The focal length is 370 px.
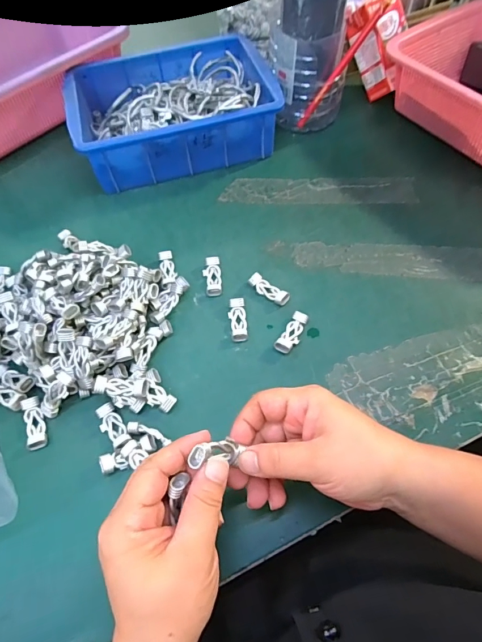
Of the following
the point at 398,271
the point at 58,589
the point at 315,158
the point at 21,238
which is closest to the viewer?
the point at 58,589

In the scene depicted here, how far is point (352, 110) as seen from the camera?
1.723ft

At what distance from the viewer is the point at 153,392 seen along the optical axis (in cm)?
32.0

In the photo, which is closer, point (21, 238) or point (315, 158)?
point (21, 238)

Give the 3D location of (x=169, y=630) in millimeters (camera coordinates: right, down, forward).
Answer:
(-35, 155, 185)

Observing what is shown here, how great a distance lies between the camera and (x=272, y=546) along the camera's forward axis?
27.1 cm

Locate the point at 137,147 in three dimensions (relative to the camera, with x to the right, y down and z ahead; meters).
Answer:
(-0.117, -0.197, 0.419)

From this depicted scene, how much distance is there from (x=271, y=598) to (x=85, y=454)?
189 millimetres

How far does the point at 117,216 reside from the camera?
44.3 cm

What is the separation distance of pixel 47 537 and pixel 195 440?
0.499 feet

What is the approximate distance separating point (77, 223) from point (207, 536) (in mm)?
378

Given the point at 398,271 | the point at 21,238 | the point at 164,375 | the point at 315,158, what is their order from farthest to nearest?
the point at 315,158 > the point at 21,238 > the point at 398,271 > the point at 164,375

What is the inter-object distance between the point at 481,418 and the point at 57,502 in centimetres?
35.1

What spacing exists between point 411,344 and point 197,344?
20.1 cm

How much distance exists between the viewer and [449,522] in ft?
0.766

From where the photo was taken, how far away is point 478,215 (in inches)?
16.31

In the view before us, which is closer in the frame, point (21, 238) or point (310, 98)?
point (21, 238)

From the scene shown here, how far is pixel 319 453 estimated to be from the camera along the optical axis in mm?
223

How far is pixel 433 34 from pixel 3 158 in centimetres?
58.3

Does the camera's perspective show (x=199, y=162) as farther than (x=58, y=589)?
Yes

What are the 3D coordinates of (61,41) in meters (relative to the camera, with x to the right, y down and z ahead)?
(-0.291, -0.455, 0.601)

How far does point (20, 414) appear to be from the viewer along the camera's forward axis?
320 millimetres

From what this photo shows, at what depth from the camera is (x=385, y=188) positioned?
0.443 meters
